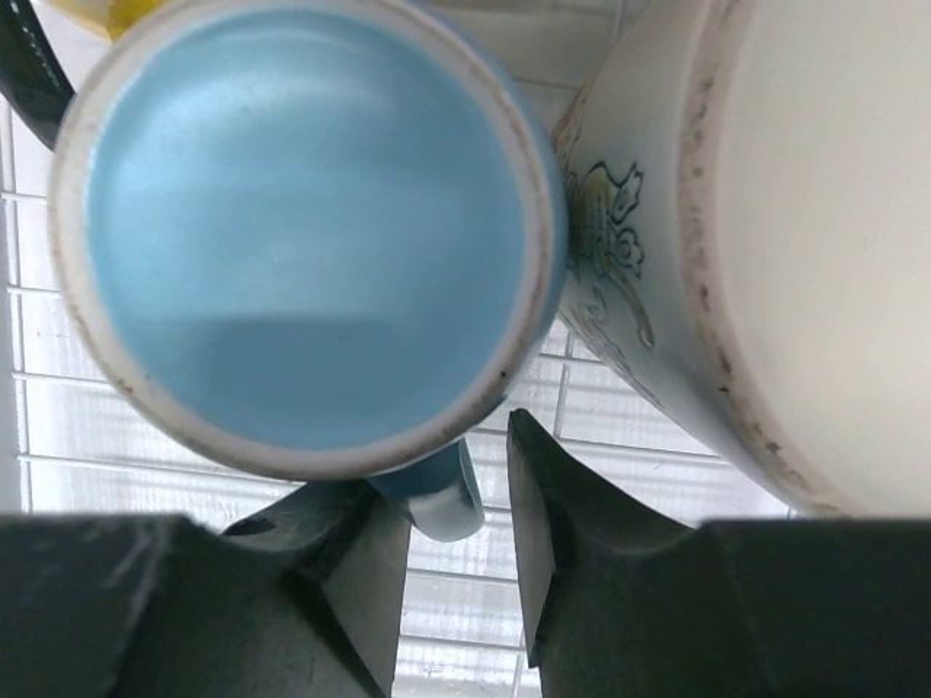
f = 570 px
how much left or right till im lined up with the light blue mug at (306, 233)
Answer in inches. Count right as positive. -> -0.8
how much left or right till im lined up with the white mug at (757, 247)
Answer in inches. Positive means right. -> +1.2
